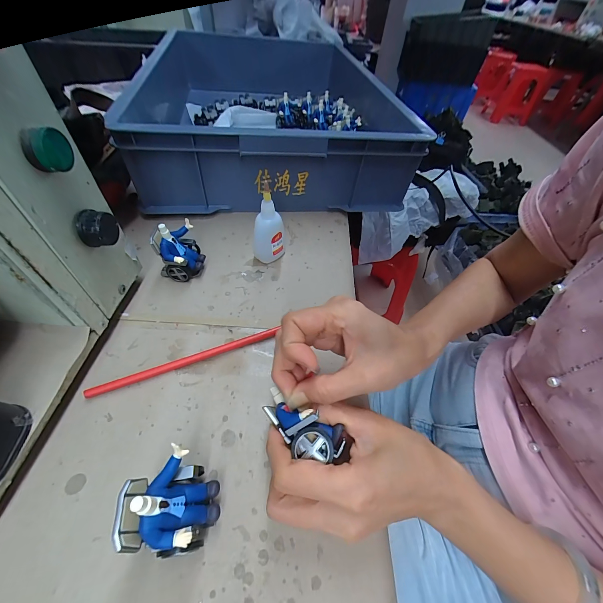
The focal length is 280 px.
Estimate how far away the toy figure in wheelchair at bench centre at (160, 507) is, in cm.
18.0
